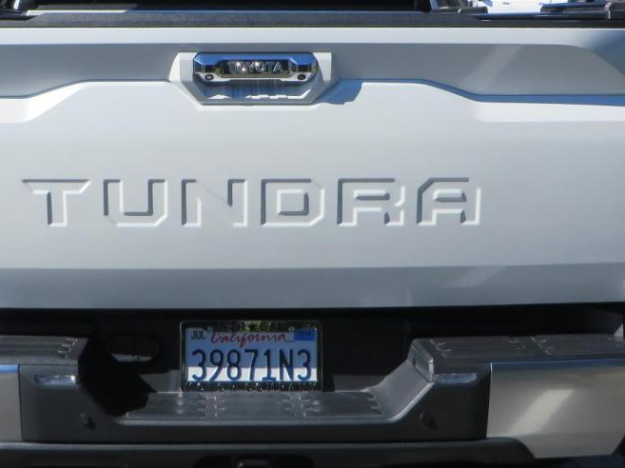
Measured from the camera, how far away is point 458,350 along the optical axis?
9.47 ft

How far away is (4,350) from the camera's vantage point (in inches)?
108

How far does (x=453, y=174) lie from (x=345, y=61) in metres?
0.38

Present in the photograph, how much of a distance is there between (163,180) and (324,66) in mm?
487

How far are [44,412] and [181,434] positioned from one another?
1.12 feet

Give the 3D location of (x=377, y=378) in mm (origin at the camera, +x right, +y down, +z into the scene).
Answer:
(167, 379, 2983)

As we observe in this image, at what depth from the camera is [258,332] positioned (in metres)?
2.90

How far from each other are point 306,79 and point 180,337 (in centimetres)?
75

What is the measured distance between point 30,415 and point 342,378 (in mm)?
824

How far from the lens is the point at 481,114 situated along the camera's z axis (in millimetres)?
2776

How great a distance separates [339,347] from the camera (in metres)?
2.96

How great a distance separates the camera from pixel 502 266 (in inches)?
112

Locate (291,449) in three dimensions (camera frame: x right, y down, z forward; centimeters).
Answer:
(-6, 54, 280)

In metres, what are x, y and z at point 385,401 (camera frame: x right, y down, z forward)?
(0.18, 0.43, 2.89)

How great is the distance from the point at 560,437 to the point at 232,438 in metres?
0.83

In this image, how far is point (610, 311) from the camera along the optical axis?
9.92 ft

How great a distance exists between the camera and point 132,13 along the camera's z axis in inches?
116

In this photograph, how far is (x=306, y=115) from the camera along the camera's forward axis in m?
2.71
